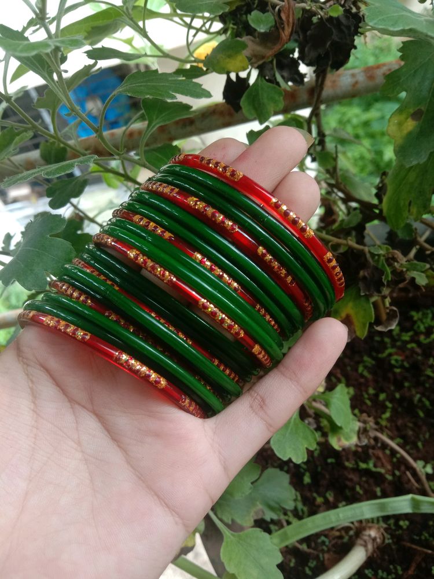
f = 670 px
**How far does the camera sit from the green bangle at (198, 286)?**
19.6 cm

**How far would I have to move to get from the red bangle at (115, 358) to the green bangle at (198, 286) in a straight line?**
3.2 cm

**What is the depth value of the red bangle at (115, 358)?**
19.0 cm

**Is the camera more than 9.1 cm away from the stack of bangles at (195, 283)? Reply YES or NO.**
YES

